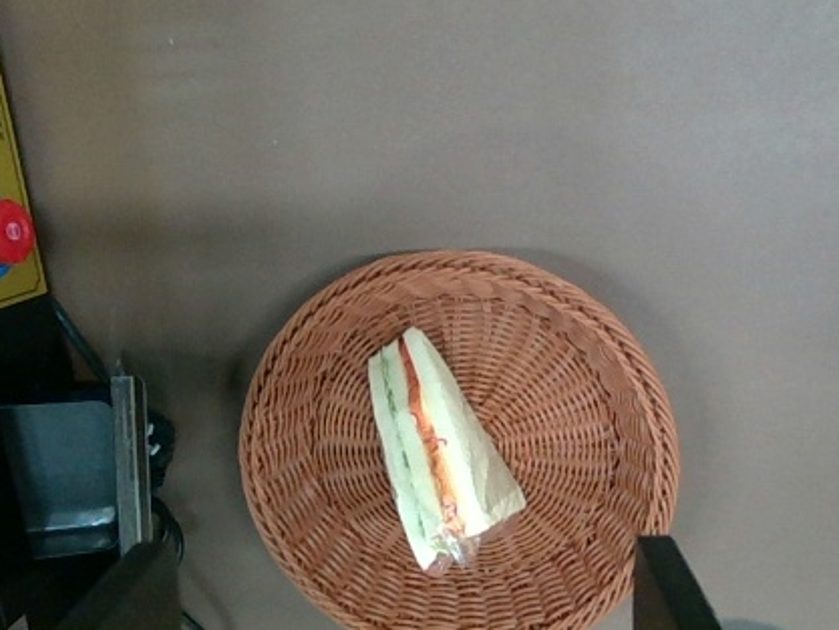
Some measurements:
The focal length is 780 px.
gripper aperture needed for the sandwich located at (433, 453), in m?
In reality, the sandwich located at (433, 453) is 0.067 m wide.
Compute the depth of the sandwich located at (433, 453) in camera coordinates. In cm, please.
From the viewpoint of this photo, the sandwich located at (433, 453) is 47.2 cm away.
